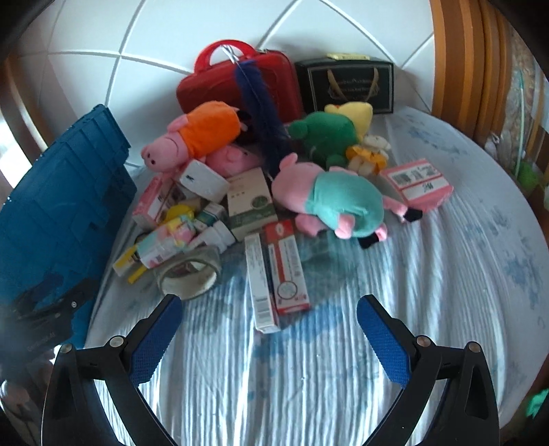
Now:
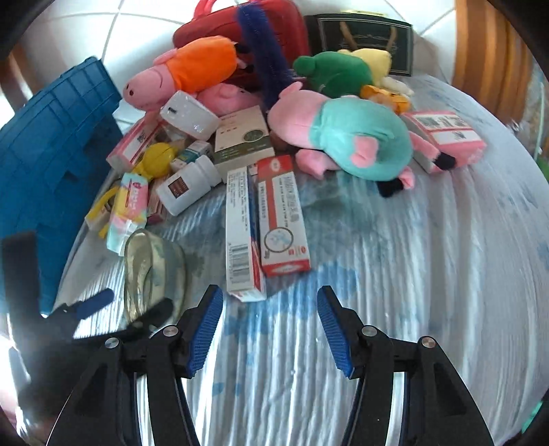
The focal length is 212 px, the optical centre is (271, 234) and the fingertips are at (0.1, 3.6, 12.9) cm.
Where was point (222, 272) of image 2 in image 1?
[248, 314]
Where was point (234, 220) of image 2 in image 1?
[255, 278]
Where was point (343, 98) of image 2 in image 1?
[331, 174]
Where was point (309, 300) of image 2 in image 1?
[311, 329]
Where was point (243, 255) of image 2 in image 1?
[264, 303]
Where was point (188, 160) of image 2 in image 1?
[207, 223]
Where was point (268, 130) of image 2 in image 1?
[271, 197]
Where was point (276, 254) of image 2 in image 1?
[286, 300]
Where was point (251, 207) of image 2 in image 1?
[265, 267]
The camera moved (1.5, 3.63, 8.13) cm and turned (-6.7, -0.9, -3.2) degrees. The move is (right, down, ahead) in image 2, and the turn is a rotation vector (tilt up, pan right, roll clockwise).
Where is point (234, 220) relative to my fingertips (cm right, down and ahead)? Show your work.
Match in image 1: (255, 278)
Lens distortion: small
Without the rotation = (255, 278) rotated by (6.7, 0.9, 3.2) degrees = (257, 252)
Disparity in y = 252 - 220 = 32 px
Pixels from centre = 252 - 234 = 18 px
Depth = (focal length · move down - pixels from centre · move ahead) / disparity = (212 · 3.63 - 18 · 8.13) / 32 = (769.56 - 146.34) / 32 = 623.22 / 32 = 19.5 cm
Right of the camera = (x - centre x) · depth / focal length = (234 - 271) · 19.5 / 212 = -3.4 cm
Down from the camera = (y - centre y) · depth / focal length = (220 - 234) · 19.5 / 212 = -1.3 cm
From the fingertips = (right, down, depth) - fingertips = (-3.4, -1.3, 19.5) - (0.1, 3.6, 12.9) = (-3.5, -4.9, 6.6) cm
Is that point where the fingertips would close? no
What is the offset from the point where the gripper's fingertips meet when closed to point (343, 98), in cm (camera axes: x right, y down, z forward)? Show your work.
Match in image 1: (331, 174)
Lens distortion: too large to triangulate
Depth ≈ 18.1 cm
Right of the camera ≈ 7.6 cm
Down from the camera ≈ -14.3 cm
From the fingertips = (right, down, depth) - fingertips = (7.6, -14.3, 18.1) - (0.1, 3.6, 12.9) = (7.5, -17.9, 5.2) cm
Is that point where the fingertips would close? no
